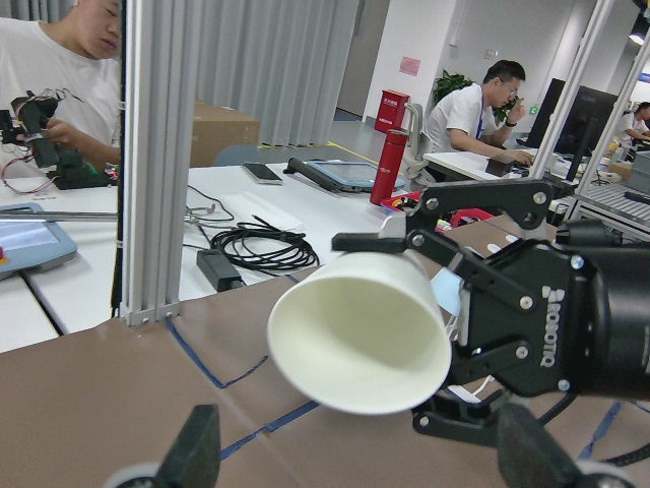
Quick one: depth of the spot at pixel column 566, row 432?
0.586 m

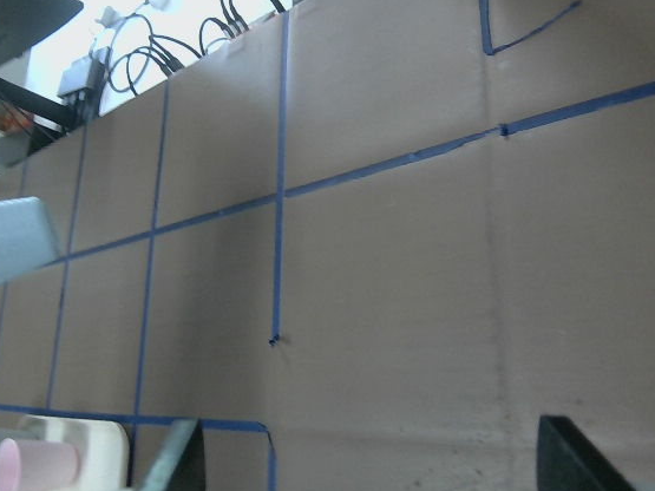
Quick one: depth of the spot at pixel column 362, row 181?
0.530 m

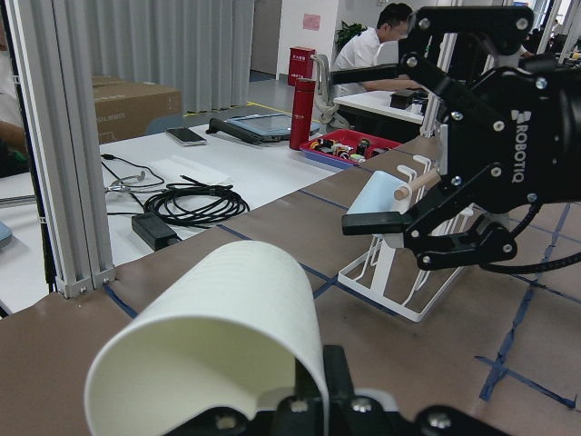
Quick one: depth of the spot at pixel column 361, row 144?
1.385 m

